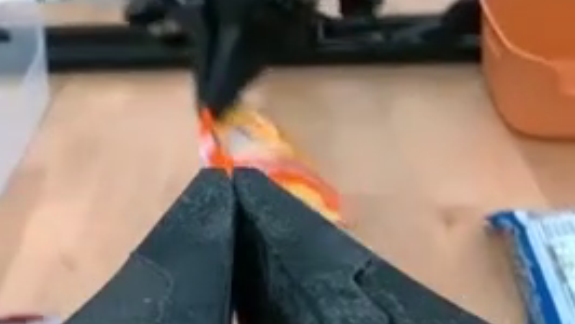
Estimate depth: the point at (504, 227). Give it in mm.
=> About 487 millimeters from the camera.
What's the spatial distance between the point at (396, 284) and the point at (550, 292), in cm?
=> Somewhere around 38.3 centimeters.
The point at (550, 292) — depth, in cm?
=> Estimated at 42.8 centimeters.
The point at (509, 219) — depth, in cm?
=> Approximately 48.6 centimeters.
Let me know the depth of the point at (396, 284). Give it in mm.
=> The camera is 74 millimeters from the point at (396, 284).
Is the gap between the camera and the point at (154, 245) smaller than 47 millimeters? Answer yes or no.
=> no
